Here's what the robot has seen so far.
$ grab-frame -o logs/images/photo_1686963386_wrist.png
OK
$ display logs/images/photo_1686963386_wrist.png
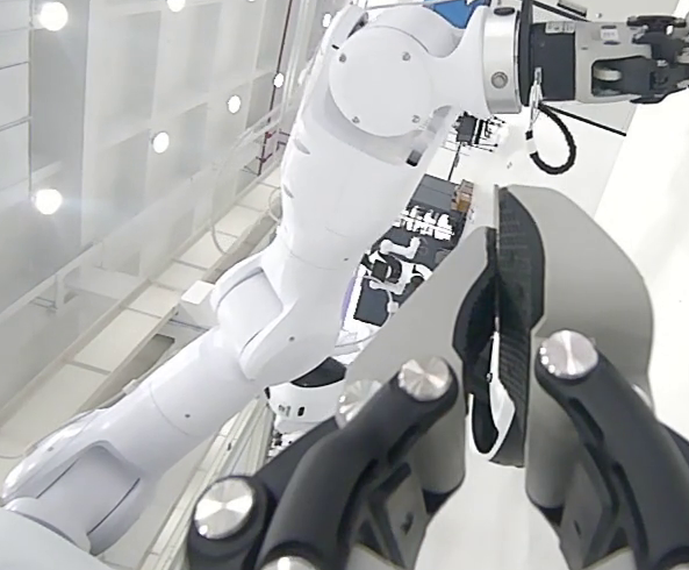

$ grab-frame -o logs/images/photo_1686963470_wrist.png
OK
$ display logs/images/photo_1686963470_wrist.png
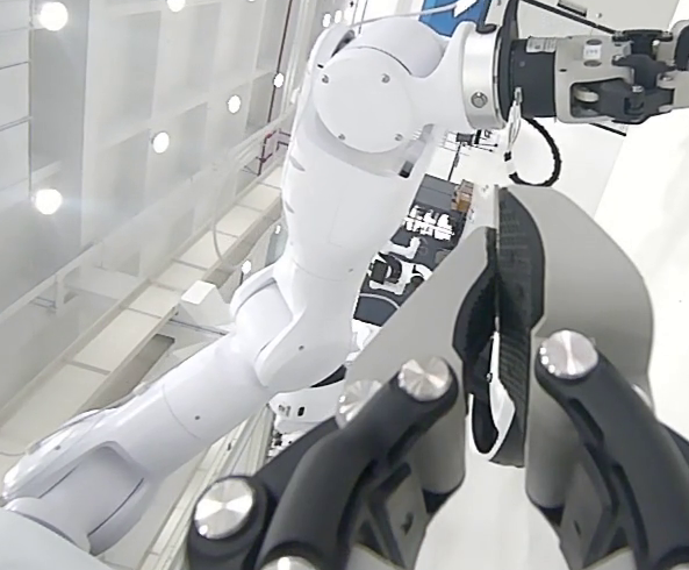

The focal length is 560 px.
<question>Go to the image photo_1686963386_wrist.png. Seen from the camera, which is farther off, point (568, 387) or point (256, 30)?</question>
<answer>Point (256, 30).</answer>
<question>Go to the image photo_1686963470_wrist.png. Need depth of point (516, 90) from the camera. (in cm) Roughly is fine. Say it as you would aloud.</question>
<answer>Thirty-five centimetres.</answer>
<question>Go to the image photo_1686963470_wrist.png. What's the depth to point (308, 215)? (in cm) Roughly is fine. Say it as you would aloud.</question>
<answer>Forty-eight centimetres.</answer>
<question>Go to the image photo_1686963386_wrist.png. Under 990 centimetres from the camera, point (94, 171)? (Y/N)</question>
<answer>Y.</answer>
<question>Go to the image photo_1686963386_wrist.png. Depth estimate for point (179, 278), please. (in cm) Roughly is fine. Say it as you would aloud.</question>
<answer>Six hundred sixteen centimetres.</answer>
